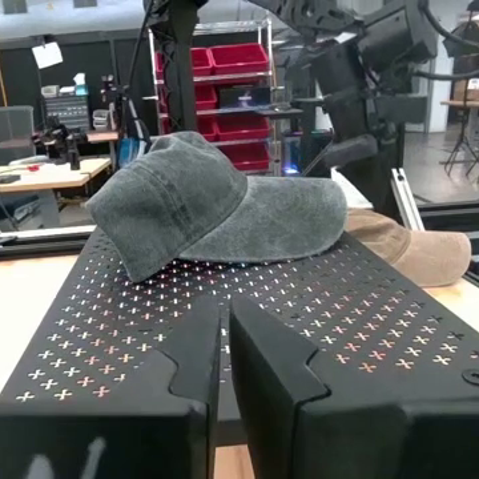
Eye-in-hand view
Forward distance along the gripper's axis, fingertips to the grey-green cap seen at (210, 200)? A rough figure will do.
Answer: 206 millimetres
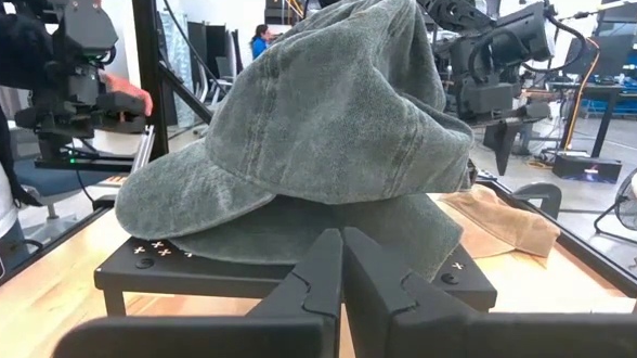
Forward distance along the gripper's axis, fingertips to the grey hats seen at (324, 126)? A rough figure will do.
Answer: 54 millimetres
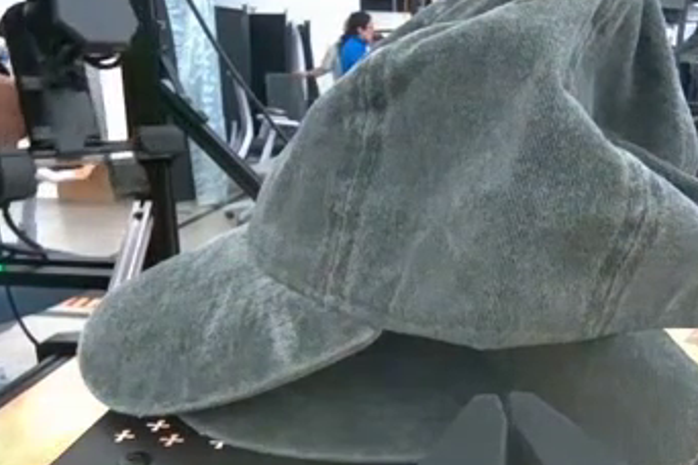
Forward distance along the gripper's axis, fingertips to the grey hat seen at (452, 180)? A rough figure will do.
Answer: 68 millimetres
